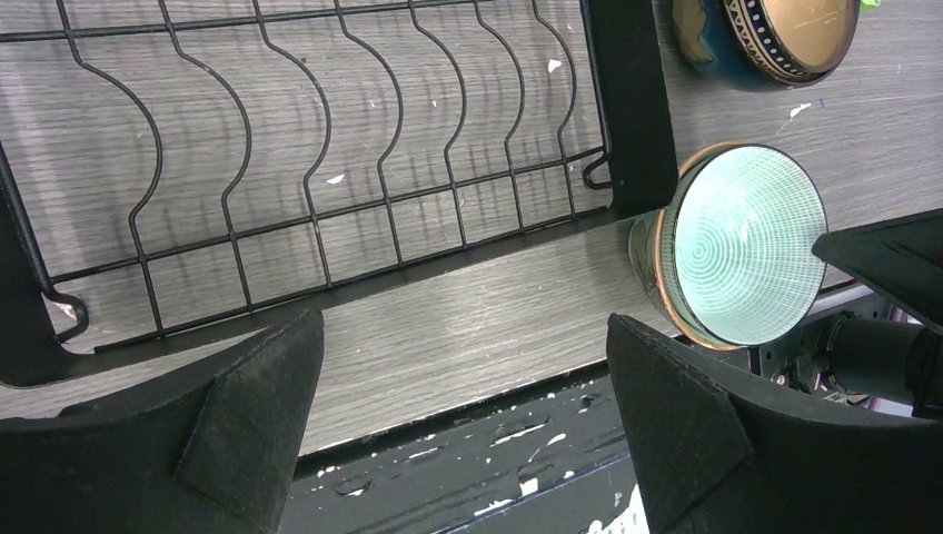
### From fingertips to the bowl seen at x=728, y=267, what's the distance (millimeters)? Format: JSON
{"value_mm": 223}

